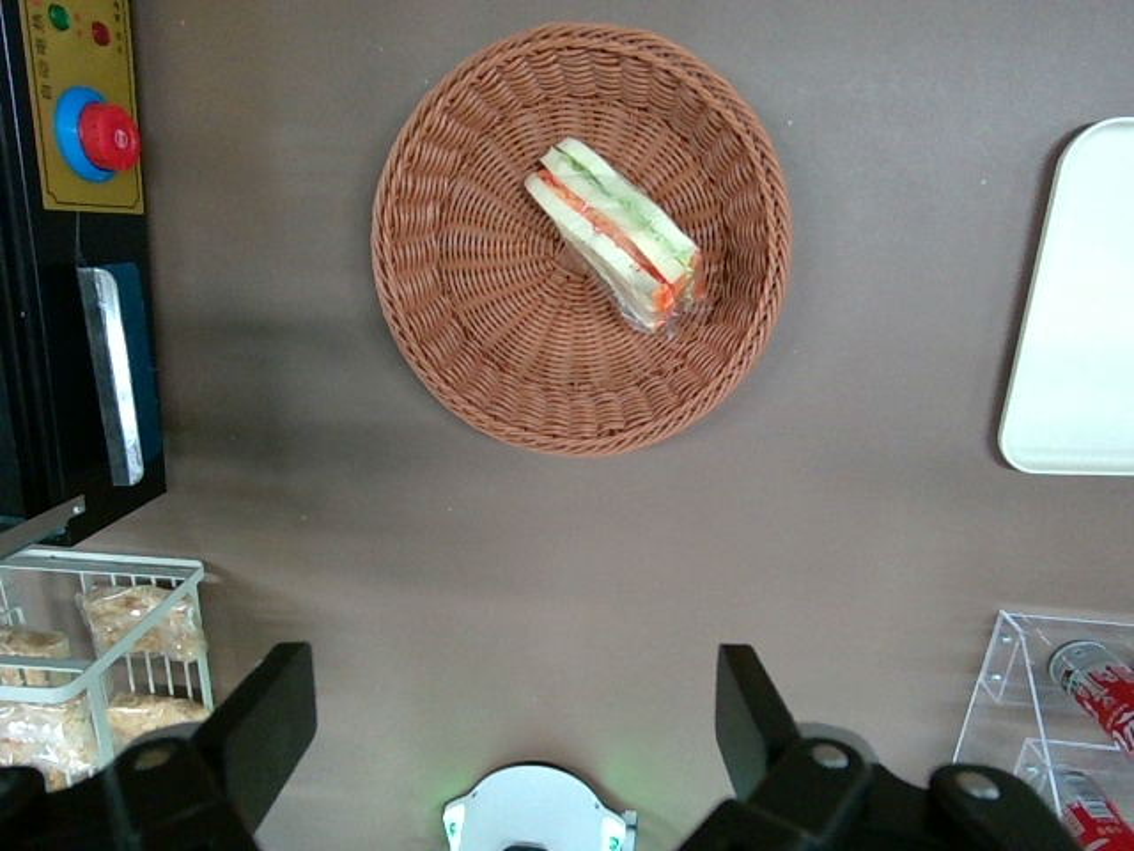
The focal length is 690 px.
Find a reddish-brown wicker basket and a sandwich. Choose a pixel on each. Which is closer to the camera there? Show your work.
Reddish-brown wicker basket: at (498, 318), depth ~ 53.8 cm
Sandwich: at (624, 234), depth ~ 42.6 cm
Compare the depths: 42.6 < 53.8
Closer to the camera: sandwich
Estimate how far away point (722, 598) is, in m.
0.623
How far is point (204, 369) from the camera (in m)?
0.580
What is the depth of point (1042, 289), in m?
0.515
